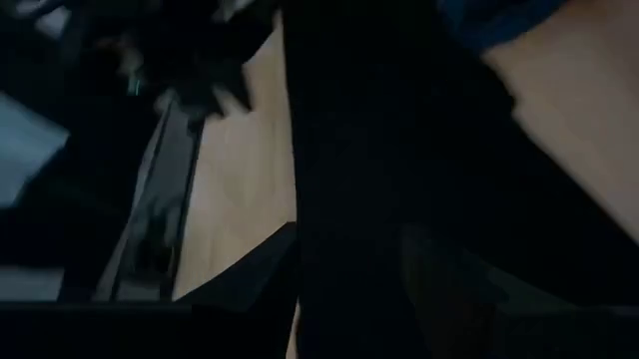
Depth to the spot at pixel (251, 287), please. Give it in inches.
That's 2.5 inches.
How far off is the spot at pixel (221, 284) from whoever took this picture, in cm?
Roughly 6.5 centimetres.
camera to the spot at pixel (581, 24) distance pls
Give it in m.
Roughly 0.250 metres from the viewpoint.
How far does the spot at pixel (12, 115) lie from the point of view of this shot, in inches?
Approximately 71.8 inches.
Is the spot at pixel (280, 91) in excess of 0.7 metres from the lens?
No
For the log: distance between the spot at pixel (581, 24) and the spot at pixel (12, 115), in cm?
About 252.2 centimetres apart.
